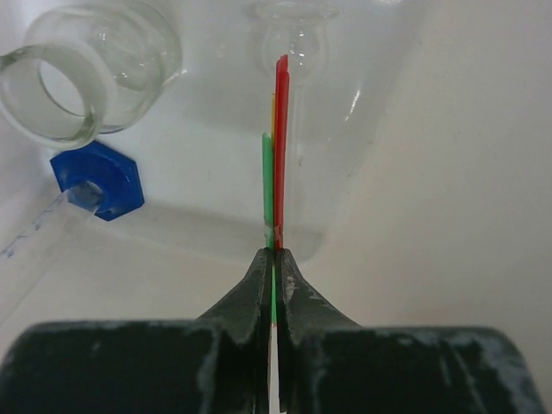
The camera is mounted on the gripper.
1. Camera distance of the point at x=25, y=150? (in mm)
196 mm
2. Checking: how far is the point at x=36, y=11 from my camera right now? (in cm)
16.6 cm
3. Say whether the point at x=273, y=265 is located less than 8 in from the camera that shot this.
yes
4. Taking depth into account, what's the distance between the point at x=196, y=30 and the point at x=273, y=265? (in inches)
4.8 in
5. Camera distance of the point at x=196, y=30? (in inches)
6.6 in
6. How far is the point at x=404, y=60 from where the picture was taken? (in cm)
16.9 cm
